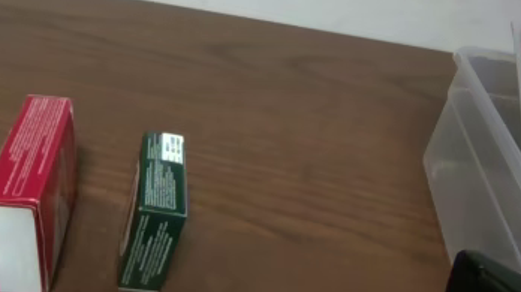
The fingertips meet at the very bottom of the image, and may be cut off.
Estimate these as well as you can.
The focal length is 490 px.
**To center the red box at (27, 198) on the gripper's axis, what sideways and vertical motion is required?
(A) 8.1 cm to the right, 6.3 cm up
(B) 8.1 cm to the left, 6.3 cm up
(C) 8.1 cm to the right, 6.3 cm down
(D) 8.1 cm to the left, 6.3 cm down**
D

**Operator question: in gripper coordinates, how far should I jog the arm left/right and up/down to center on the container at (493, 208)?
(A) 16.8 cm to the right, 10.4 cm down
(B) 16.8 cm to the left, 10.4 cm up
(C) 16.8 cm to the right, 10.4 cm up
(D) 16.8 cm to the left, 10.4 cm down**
A

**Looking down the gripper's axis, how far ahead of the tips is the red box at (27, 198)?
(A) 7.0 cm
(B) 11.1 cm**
B

